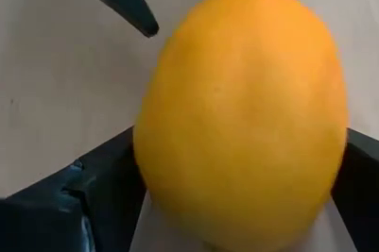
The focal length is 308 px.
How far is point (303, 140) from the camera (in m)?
0.069
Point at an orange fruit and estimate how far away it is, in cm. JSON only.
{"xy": [242, 114], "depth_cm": 6.9}
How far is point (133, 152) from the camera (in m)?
0.085
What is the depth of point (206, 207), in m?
0.070
